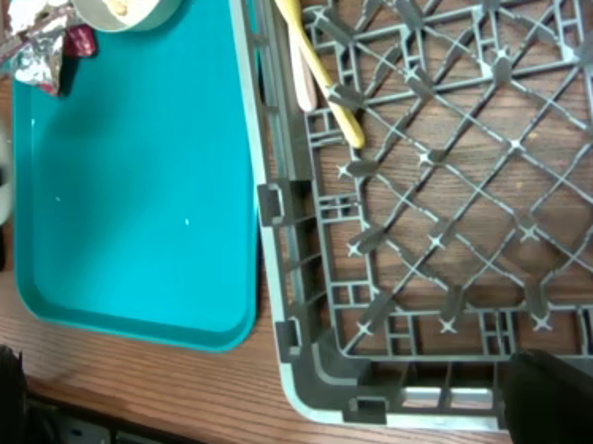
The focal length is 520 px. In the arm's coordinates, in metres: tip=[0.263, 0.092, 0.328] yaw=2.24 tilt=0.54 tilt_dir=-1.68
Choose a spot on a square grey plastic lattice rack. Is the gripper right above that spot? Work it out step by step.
Square grey plastic lattice rack: pixel (449, 237)
Going straight down, the gripper lands at: (433, 212)
Error right in the image ~ 0.012 m
Error up in the image ~ -0.019 m
Image right, in the arm's axes = (cos(yaw), sin(yaw)) = (cos(2.24), sin(2.24)) = (-0.620, 0.784)
Image up, in the arm's axes = (-sin(yaw), cos(yaw)) = (-0.784, -0.620)
Move = error right * image right + error up * image up = 0.012 * (-0.620, 0.784) + (-0.019) * (-0.784, -0.620) = (0.007, 0.021) m
Goal = tip + move = (0.263, 0.092) + (0.007, 0.021) = (0.270, 0.113) m
Length of the move = sqrt(0.007**2 + 0.021**2) = 0.022 m
Lined up (within 0.02 m)? 0.022 >= 0.02, so no
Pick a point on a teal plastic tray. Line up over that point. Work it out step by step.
Teal plastic tray: pixel (135, 214)
Going straight down, the gripper lands at: (433, 212)
Error right in the image ~ -0.289 m
Error up in the image ~ -0.019 m
Image right, in the arm's axes = (cos(yaw), sin(yaw)) = (cos(2.24), sin(2.24)) = (-0.620, 0.784)
Image up, in the arm's axes = (-sin(yaw), cos(yaw)) = (-0.784, -0.620)
Move = error right * image right + error up * image up = -0.289 * (-0.620, 0.784) + (-0.019) * (-0.784, -0.620) = (0.194, -0.215) m
Goal = tip + move = (0.263, 0.092) + (0.194, -0.215) = (0.457, -0.123) m
Length of the move = sqrt(0.194**2 + (-0.215)**2) = 0.290 m
Lined up already (within 0.02 m)? 0.290 >= 0.02, so no
